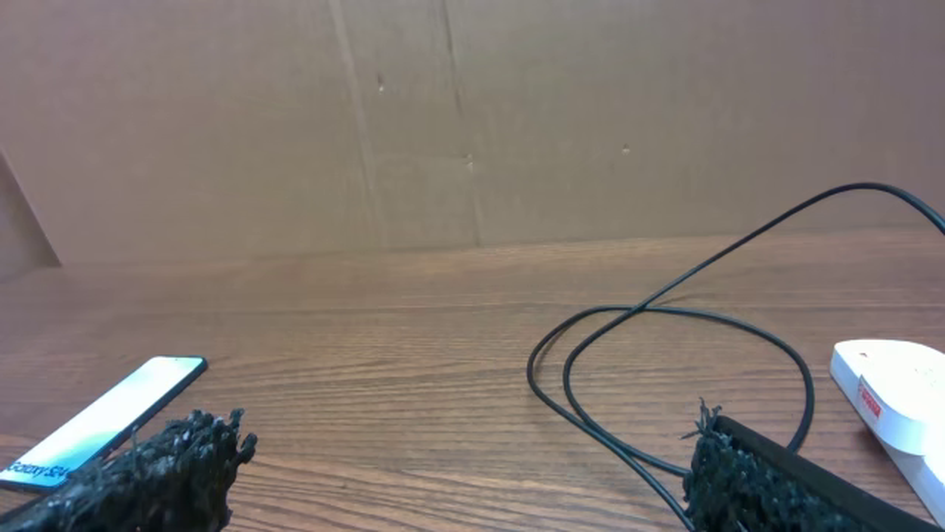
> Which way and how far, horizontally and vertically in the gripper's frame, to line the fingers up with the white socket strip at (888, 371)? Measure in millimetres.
right: 263 millimetres, down: 115 millimetres
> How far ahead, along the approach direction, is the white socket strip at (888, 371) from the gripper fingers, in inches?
6.8 inches
